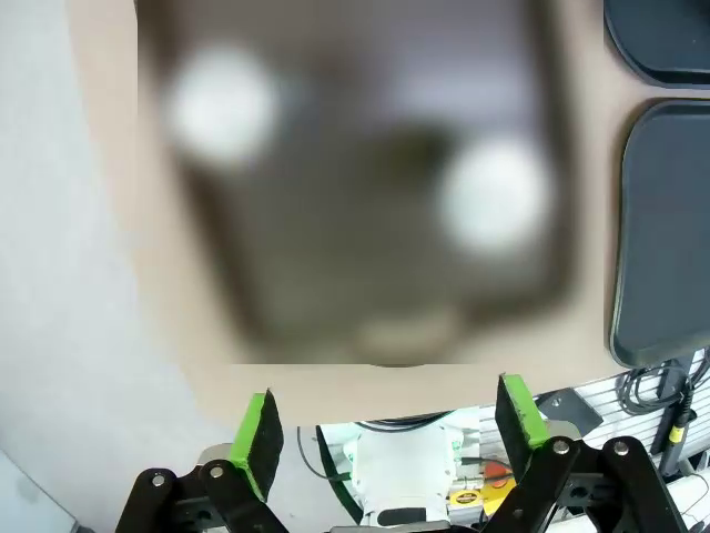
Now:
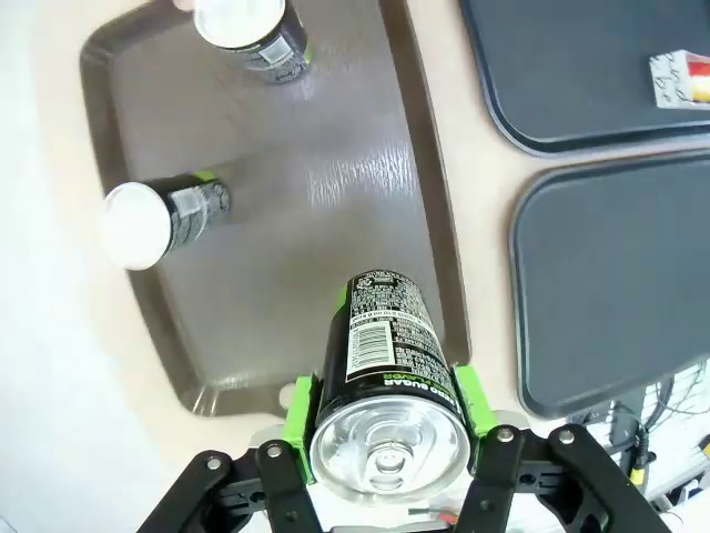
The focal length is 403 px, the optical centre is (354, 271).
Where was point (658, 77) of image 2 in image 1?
out of view
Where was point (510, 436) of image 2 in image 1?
on the gripper
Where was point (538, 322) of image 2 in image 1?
[636, 261]
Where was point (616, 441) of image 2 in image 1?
[662, 395]
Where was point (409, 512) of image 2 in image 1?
[462, 461]
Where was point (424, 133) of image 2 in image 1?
[543, 41]
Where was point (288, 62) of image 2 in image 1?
out of view
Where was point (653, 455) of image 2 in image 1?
[694, 414]
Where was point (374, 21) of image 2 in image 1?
out of view
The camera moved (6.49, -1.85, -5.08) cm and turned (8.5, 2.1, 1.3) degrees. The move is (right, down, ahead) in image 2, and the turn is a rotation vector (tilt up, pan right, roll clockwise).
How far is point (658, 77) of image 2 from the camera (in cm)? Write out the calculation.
Same point in image 1: out of view, so can't triangulate
Estimated depth ≈ 27.4 cm
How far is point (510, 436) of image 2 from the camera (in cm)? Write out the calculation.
Same point in image 1: it moves with the camera, so can't triangulate
Estimated depth ≈ 9.6 cm
